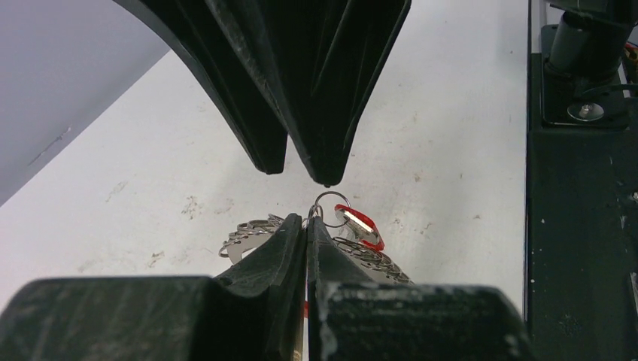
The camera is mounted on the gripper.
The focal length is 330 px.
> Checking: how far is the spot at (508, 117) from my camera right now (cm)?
36.1cm.
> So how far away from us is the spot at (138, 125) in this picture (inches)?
I'd estimate 21.8in.
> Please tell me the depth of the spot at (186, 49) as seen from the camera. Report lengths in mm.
Somewhere near 122mm.
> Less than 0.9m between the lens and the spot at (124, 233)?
Yep.
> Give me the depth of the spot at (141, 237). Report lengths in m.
Its depth is about 0.386m.
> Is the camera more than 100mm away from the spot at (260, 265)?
Nope.
